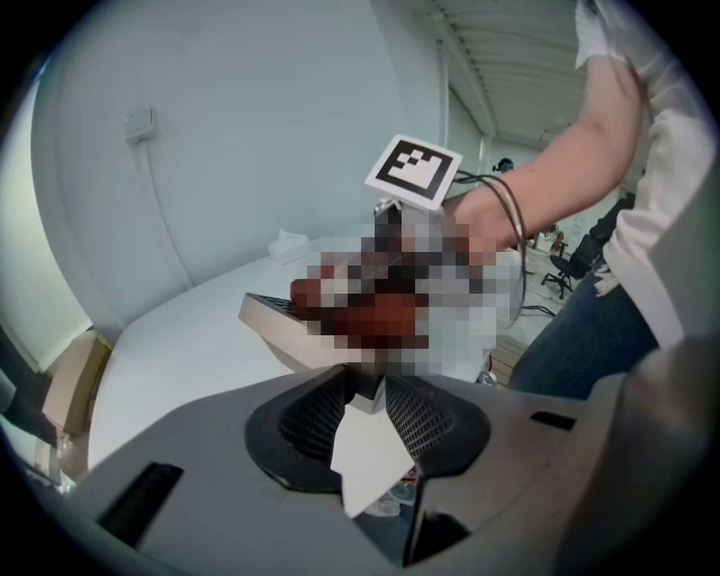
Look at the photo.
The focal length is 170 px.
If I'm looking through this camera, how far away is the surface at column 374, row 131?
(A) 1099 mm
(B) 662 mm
(B) 662 mm
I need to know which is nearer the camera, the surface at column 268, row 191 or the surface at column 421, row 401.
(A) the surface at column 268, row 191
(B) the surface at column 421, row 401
(B) the surface at column 421, row 401
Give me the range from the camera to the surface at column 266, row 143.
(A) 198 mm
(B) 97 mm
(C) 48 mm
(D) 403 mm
(D) 403 mm
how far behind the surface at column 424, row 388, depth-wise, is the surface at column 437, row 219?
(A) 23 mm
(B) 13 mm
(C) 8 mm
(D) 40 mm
(D) 40 mm
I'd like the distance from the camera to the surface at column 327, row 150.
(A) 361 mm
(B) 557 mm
(B) 557 mm
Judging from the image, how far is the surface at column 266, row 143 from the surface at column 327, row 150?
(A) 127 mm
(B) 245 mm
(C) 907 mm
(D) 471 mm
(B) 245 mm
